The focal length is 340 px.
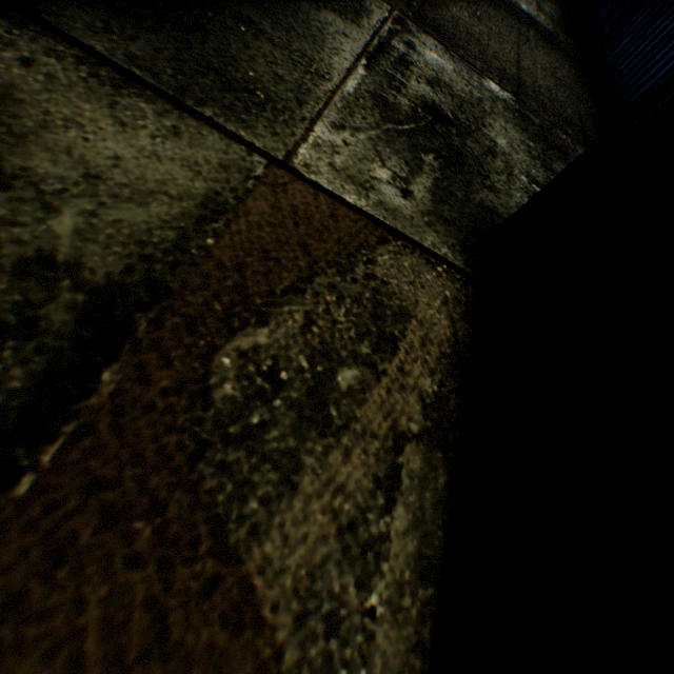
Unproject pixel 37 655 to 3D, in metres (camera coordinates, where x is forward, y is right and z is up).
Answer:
(1.09, -0.97, -1.03)

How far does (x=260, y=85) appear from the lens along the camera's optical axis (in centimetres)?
279

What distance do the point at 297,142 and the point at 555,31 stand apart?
992 centimetres

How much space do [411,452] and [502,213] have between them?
9.15 ft

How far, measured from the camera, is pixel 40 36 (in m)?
2.13

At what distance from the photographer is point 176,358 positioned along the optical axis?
1634mm

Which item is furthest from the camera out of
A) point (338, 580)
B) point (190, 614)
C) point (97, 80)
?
point (97, 80)

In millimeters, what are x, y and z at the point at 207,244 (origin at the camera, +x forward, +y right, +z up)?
(1967, -753, 538)

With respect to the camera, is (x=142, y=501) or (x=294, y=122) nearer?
(x=142, y=501)

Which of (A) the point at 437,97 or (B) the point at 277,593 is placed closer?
(B) the point at 277,593

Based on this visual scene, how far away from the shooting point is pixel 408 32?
4.54m

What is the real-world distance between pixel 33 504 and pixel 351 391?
141 cm

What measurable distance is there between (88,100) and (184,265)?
4.21 ft

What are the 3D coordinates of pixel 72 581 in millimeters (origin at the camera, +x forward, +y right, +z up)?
(1186, -932, -861)

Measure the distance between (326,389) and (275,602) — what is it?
0.96 meters

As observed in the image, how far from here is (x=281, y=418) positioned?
1709 millimetres

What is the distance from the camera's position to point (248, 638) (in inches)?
51.3

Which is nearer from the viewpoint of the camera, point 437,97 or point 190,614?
point 190,614

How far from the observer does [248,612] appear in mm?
1336

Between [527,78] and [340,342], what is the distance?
6596mm

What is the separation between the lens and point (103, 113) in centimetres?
207

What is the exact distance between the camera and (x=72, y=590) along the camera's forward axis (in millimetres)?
1177

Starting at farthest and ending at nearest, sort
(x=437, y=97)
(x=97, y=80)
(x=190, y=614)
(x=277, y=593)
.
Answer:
(x=437, y=97)
(x=97, y=80)
(x=277, y=593)
(x=190, y=614)
